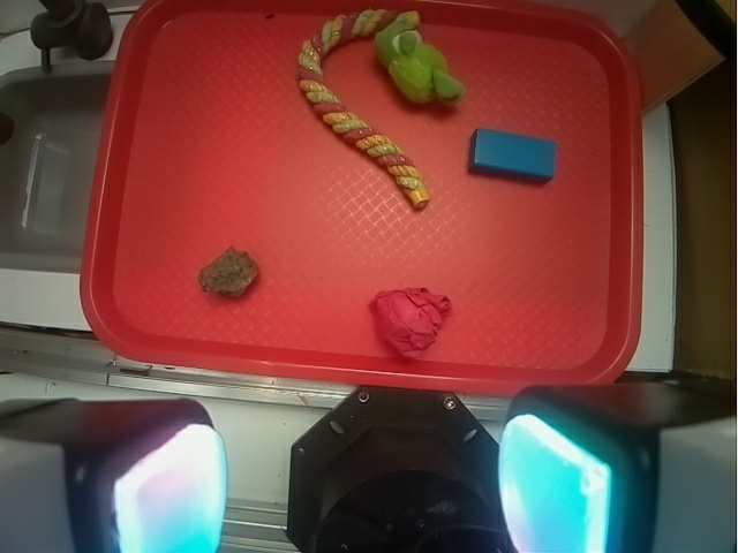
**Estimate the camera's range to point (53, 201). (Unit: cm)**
29.7

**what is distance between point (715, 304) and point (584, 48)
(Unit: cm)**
22.7

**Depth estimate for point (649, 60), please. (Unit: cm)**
26.8

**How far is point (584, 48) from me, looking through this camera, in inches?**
11.6

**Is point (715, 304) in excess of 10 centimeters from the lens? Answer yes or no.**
yes

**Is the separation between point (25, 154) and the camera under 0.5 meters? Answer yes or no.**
yes

